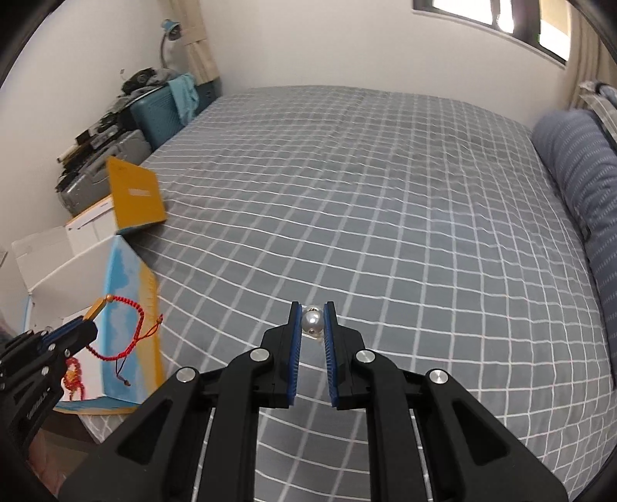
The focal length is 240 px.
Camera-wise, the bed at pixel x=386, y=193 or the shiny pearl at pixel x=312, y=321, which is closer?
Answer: The shiny pearl.
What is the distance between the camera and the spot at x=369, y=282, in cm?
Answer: 32.3 cm.
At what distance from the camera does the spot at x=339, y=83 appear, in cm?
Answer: 83.4 cm.
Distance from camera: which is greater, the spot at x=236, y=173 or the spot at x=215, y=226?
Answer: The spot at x=236, y=173.
